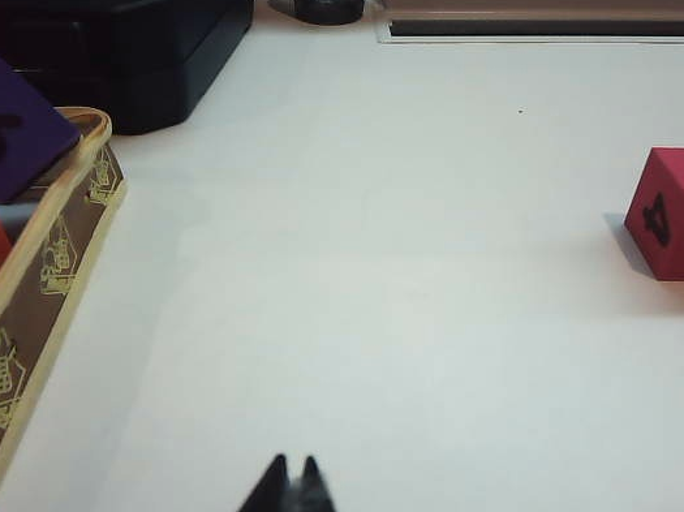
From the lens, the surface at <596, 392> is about 9.8in away.
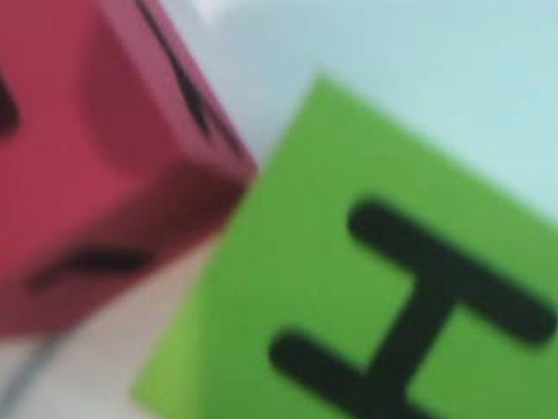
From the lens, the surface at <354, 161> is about 4.2in away.
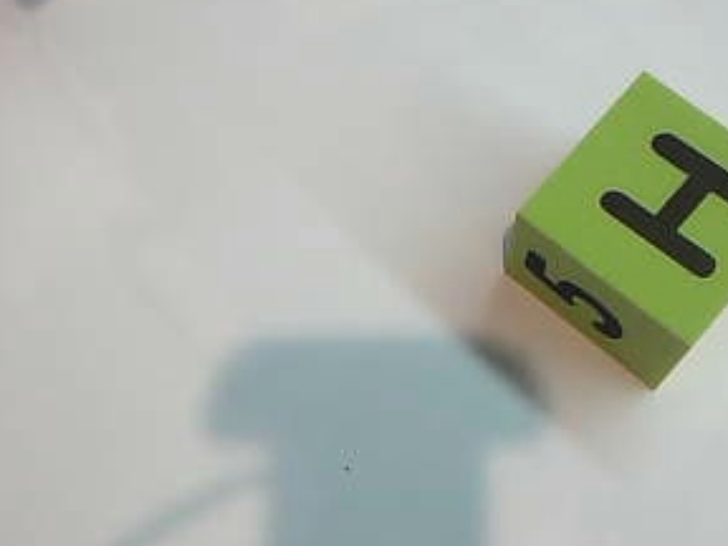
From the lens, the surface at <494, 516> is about 12.4in away.
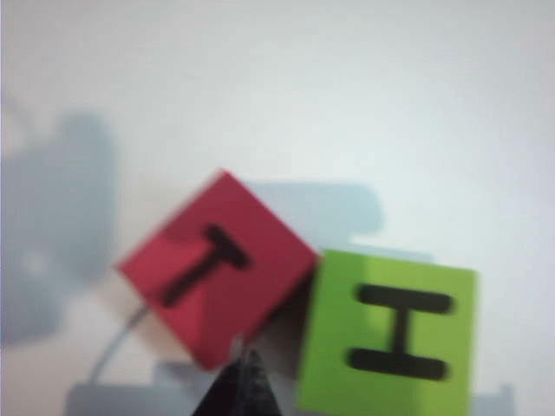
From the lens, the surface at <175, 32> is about 8.9in away.
